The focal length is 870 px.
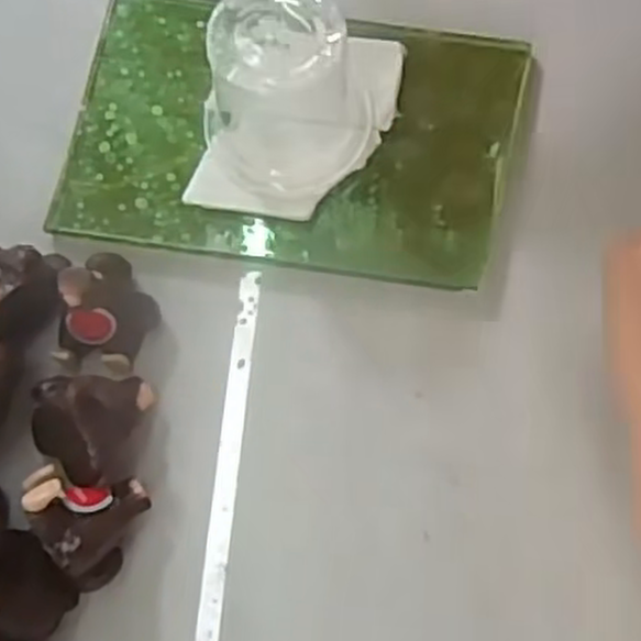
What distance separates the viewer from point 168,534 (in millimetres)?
187

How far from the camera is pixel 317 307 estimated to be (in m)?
0.199

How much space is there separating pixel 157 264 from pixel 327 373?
47mm

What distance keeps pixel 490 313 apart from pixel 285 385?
0.158ft

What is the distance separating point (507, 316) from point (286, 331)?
0.161ft

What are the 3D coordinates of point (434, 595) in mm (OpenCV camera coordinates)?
(23, 56, 183)

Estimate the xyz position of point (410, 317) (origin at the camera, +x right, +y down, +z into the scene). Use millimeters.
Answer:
(20, -1, 198)

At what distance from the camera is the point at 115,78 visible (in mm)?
210

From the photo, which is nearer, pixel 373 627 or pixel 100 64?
pixel 373 627

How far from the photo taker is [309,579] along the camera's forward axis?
0.185m

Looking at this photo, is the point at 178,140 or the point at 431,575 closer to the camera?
the point at 431,575

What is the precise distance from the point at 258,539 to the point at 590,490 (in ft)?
0.225

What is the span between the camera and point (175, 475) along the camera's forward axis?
19.1cm

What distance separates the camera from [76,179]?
0.666ft

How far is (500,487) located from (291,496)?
4.4 cm

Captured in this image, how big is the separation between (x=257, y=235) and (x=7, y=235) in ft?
0.196

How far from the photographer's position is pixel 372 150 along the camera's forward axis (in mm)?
201

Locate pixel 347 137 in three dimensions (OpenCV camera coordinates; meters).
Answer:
(0.006, -0.042, 0.201)

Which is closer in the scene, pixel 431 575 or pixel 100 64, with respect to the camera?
pixel 431 575

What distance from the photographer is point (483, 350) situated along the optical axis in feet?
0.638

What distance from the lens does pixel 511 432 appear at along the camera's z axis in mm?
189
